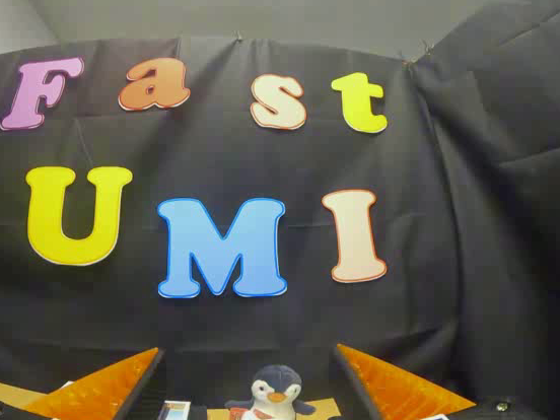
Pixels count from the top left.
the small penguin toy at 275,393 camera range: 55cm
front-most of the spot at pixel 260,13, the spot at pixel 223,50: the spot at pixel 223,50
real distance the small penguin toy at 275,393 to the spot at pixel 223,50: 116cm
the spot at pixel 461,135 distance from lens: 93cm
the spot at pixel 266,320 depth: 86cm
